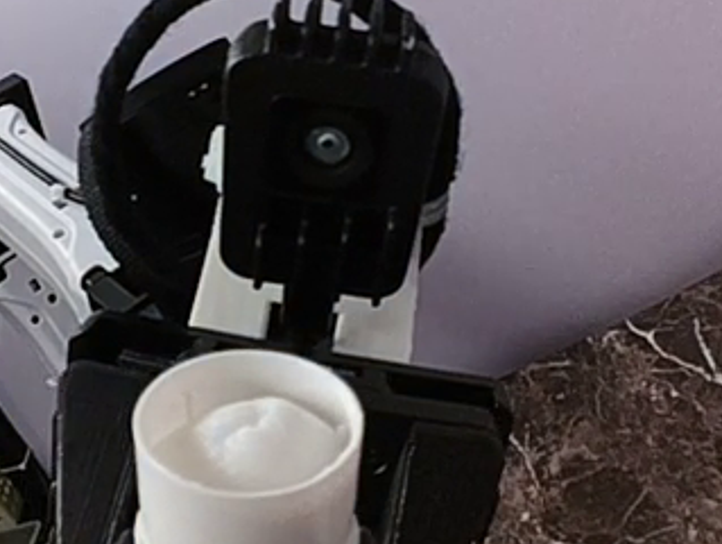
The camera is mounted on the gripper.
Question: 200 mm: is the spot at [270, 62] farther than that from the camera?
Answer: no

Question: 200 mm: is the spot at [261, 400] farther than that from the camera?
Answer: no

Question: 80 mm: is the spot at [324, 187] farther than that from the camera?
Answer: yes

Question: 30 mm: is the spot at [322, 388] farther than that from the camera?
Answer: yes

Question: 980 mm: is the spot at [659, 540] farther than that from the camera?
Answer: no

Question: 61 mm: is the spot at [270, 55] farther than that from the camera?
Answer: yes

